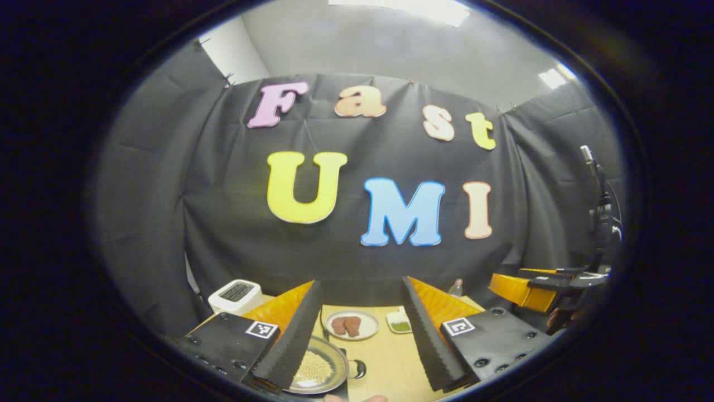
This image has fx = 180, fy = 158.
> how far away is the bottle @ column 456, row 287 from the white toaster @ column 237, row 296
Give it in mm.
852 millimeters or so.
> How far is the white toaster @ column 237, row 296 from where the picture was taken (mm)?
443 millimeters or so.
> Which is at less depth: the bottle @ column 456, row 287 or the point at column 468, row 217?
Should be the bottle @ column 456, row 287.
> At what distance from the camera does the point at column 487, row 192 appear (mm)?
It's 761 millimeters away.
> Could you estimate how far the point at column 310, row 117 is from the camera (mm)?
Approximately 771 millimeters.
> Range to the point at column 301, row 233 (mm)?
About 728 millimeters.
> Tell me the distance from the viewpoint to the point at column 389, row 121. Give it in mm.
It's 793 millimeters away.
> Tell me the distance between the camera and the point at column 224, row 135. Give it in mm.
Depth: 705 millimeters.
